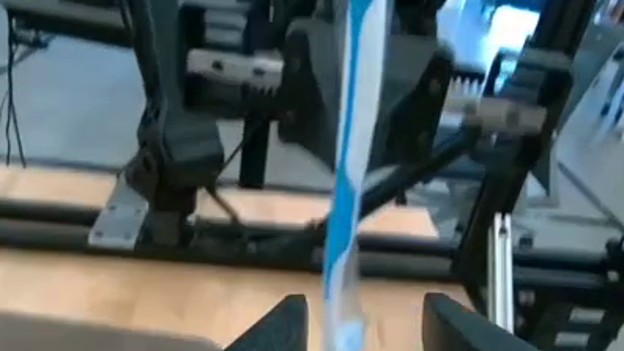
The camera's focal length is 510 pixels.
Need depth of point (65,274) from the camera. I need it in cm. About 52.7 centimetres from the camera.
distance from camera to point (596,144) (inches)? I'd estimate 147.6 inches.
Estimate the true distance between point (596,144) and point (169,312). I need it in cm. Straight line: 395.7 centimetres.
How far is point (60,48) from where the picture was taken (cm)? It's 378.9 centimetres away.
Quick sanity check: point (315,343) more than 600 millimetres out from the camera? no
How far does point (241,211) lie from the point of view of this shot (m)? Depth: 0.681 metres.
